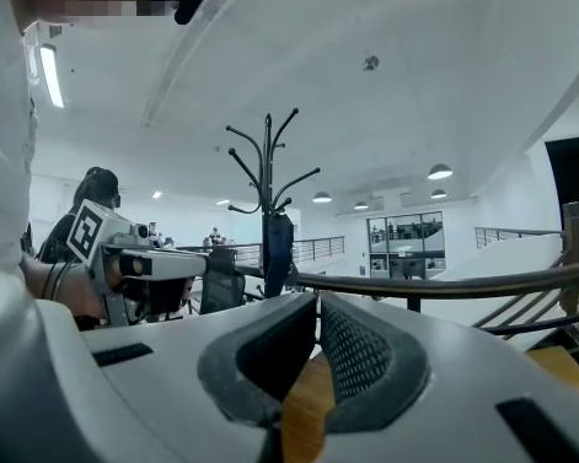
Work out how far pixel (306, 73) is from the camera's viewpoint. Answer in a sentence. -> The distance from the camera to pixel (306, 73) comes out to 7.0 feet.
Quick one: depth of pixel (391, 183)? Answer in a sentence. -> The distance from the camera to pixel (391, 183) comes out to 17.3 feet.
depth of pixel (396, 69)
Answer in a sentence. -> Pixel (396, 69) lies at roughly 5.9 feet from the camera.
What's the distance to pixel (398, 161) from the camera position? Answer in a sentence. -> Looking through the camera, pixel (398, 161) is about 14.4 feet away.
Estimate, in the real 3D scene, the distance from pixel (398, 161) to pixel (306, 73). Answer in a sentence. -> Going straight from pixel (398, 161) to pixel (306, 73) covers 12.1 feet.
